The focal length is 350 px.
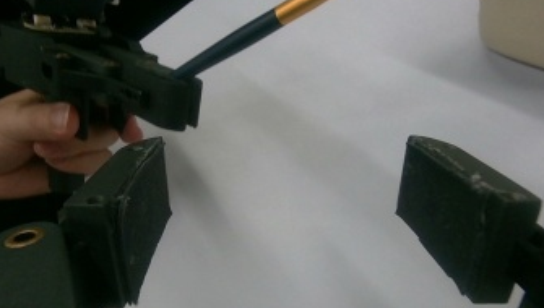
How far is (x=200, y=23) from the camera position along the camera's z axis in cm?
44.5

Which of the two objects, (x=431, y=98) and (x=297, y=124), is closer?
(x=431, y=98)

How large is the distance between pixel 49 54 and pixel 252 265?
0.515ft

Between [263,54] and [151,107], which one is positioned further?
[263,54]

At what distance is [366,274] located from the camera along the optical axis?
178 millimetres

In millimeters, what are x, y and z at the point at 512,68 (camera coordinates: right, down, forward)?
(144, -51, 219)

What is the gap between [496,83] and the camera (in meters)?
0.217

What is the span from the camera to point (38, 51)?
180mm

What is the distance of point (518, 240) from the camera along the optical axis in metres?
0.068

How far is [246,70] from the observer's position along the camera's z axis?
34.1cm

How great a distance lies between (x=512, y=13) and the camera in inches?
7.81

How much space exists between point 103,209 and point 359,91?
0.225m

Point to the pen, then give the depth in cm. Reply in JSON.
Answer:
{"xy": [273, 20], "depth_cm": 13.4}

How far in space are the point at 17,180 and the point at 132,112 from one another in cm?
13.6

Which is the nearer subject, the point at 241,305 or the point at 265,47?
the point at 241,305

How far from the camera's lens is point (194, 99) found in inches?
6.73

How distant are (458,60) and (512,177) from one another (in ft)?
0.316

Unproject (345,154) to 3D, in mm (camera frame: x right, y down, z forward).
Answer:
(47, 1, 231)
